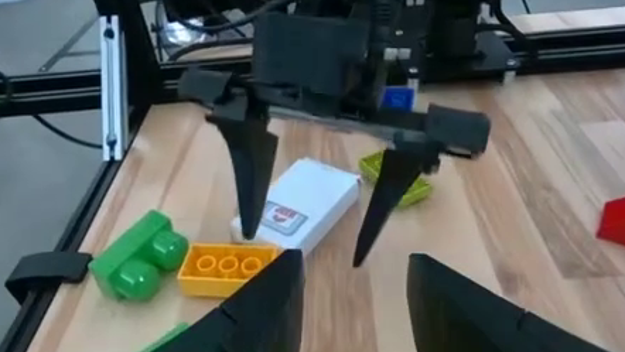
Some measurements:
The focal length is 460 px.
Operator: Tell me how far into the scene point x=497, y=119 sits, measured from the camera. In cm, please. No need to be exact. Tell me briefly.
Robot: About 47 centimeters.
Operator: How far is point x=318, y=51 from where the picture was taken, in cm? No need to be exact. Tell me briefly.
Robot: It's roughly 21 centimeters from the lens.
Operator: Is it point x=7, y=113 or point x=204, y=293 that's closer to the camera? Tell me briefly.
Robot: I'd say point x=204, y=293.
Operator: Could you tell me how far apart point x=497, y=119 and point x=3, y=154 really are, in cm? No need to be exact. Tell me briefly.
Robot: Somewhere around 233 centimeters.
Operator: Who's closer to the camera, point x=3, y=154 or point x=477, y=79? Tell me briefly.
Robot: Going with point x=477, y=79.
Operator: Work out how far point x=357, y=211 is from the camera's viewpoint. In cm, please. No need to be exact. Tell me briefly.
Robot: Somewhere near 38 centimeters.
